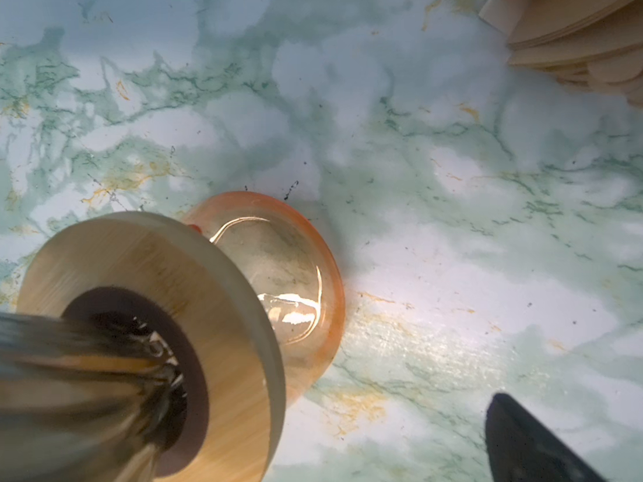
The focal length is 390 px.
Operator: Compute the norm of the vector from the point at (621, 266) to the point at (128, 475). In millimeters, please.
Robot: 185mm
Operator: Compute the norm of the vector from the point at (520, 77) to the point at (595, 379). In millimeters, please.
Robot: 125mm
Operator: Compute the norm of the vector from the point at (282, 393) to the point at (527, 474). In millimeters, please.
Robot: 62mm
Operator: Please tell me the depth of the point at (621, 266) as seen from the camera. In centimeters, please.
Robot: 16.8cm
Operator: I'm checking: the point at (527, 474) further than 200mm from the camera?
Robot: no
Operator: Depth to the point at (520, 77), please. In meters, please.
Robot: 0.159m
